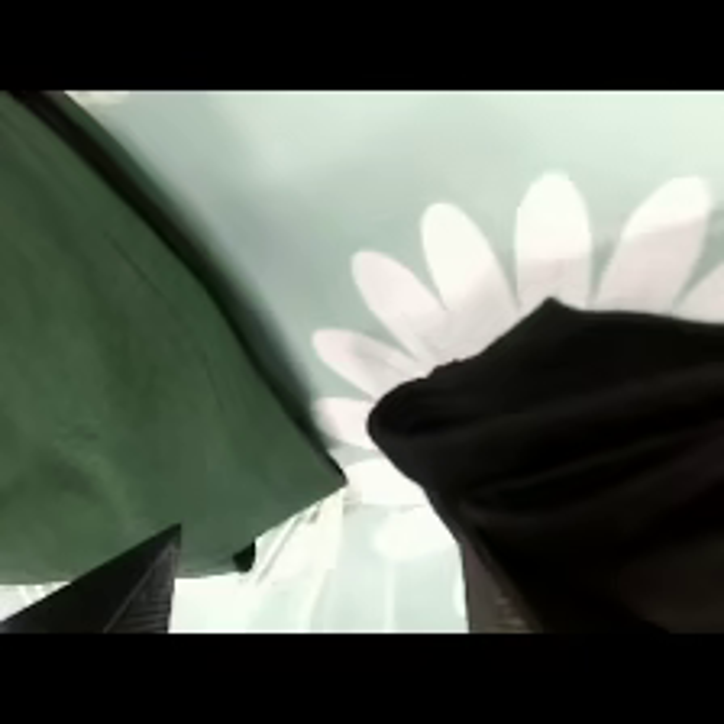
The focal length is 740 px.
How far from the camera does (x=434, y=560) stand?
0.222m

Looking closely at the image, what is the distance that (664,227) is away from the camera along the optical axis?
15.3 centimetres

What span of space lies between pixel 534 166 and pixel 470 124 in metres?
0.016

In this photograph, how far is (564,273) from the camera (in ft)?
0.541

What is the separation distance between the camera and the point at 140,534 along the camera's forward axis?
26.8 centimetres

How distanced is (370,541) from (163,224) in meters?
0.111

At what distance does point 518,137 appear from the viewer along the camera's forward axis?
0.155 m

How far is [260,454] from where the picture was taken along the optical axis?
22.6 cm

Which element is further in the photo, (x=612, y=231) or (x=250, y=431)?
(x=250, y=431)

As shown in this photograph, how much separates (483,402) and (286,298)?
58mm

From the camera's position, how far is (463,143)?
0.523 ft

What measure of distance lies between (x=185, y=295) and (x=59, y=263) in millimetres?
41

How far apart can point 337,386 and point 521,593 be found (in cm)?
7.6

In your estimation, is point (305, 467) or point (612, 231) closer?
point (612, 231)

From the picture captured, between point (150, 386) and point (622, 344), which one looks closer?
point (622, 344)

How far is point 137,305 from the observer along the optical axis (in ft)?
0.701

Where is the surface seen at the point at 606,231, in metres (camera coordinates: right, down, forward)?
(0.062, -0.036, 0.158)

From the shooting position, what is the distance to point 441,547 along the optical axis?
8.60 inches

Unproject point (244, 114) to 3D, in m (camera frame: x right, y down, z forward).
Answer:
(-0.016, -0.067, 0.173)

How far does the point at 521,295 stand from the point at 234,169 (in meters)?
0.076

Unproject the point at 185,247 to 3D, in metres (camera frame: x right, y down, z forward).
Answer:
(-0.034, -0.042, 0.198)
